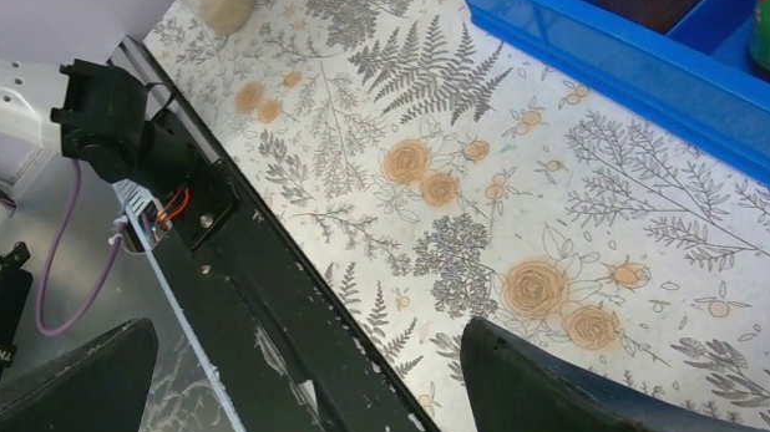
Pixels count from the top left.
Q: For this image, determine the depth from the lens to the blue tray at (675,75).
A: approximately 10.7 inches
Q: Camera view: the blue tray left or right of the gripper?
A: right
